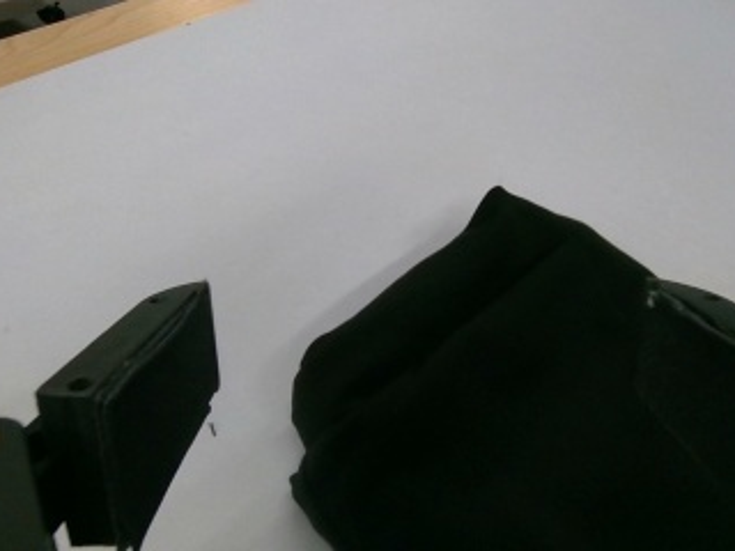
Input: How much is the distance from the surface at (265, 382) to the cloth at (504, 389) in mm? No need to be exact.
Output: ~81 mm
Input: From the camera's viewpoint, is the surface at (432, 152) closer in than the surface at (246, 515)?
Output: No
Input: I want the one farther from the camera, the surface at (570, 483) or the surface at (265, 382).
Output: The surface at (265, 382)
Input: Between the surface at (115, 97) and the surface at (527, 265), which is at greater depth?
Output: The surface at (115, 97)
